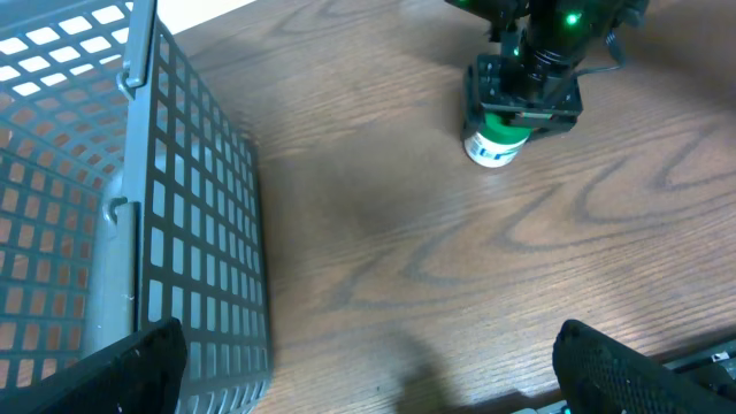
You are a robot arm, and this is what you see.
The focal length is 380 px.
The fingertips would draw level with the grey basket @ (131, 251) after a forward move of 9.6 cm.
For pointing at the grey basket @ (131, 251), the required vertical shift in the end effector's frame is down.
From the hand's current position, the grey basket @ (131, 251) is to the left.
